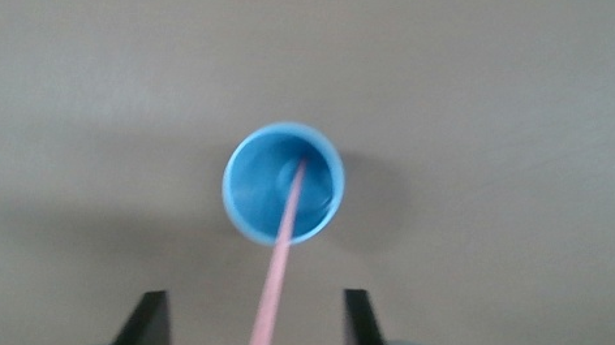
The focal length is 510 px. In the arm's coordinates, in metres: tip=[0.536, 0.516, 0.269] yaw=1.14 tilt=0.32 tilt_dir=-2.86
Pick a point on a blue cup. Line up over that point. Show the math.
Blue cup: pixel (263, 163)
Going straight down, the gripper lands at: (339, 238)
Error right in the image ≈ -0.055 m
Error up in the image ≈ 0.062 m
Image right, in the arm's axes = (cos(yaw), sin(yaw)) = (cos(1.14), sin(1.14)) = (0.418, 0.909)
Image up, in the arm's axes = (-sin(yaw), cos(yaw)) = (-0.909, 0.418)
Move = error right * image right + error up * image up = -0.055 * (0.418, 0.909) + 0.062 * (-0.909, 0.418) = (-0.079, -0.024) m
New position = tip + move = (0.536, 0.516) + (-0.079, -0.024) = (0.457, 0.492) m
Length of the move = sqrt((-0.079)^2 + (-0.024)^2) = 0.083 m
Lined up before the move (within 0.02 m)? 0.083 >= 0.02, so no
